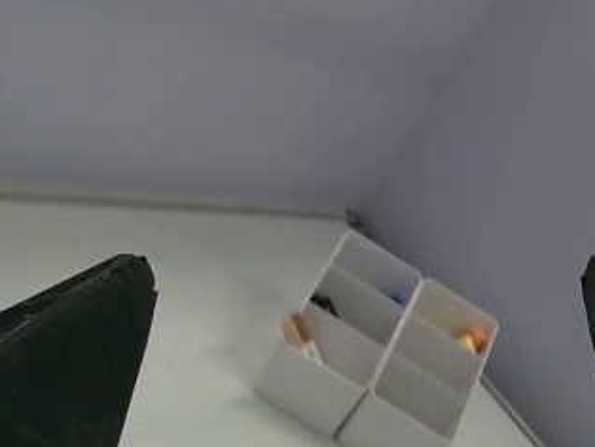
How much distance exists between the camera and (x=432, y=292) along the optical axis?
31.04 inches

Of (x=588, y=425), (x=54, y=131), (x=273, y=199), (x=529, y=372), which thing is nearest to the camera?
(x=54, y=131)

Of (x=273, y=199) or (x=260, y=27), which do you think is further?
(x=273, y=199)

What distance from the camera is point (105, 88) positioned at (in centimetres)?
80.8

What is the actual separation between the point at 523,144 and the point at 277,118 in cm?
33.1

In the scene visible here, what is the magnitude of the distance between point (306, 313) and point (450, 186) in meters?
0.423

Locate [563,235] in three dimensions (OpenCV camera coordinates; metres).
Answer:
(0.343, 0.016, 0.924)

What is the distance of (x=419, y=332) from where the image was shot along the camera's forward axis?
0.762 m

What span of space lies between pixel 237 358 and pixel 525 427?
1.269 ft

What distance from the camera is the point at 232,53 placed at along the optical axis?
0.860 metres

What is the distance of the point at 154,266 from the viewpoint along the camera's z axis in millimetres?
819

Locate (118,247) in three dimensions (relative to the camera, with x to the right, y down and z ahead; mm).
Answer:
(-186, 24, 815)

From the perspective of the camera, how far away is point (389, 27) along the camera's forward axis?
3.131 ft

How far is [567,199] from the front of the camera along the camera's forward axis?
922 mm

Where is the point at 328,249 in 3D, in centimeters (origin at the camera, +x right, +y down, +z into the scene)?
(4.5, 3.4, 102.7)

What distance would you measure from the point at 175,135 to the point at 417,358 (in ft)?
1.274

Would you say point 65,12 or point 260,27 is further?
point 260,27

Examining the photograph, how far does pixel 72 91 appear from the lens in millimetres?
795

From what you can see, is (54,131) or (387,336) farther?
(54,131)

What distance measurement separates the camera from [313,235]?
1.036m

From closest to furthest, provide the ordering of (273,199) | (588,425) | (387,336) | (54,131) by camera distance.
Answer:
(387,336), (54,131), (588,425), (273,199)

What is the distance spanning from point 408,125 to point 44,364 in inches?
40.62

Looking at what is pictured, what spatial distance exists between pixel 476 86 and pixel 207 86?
15.46 inches
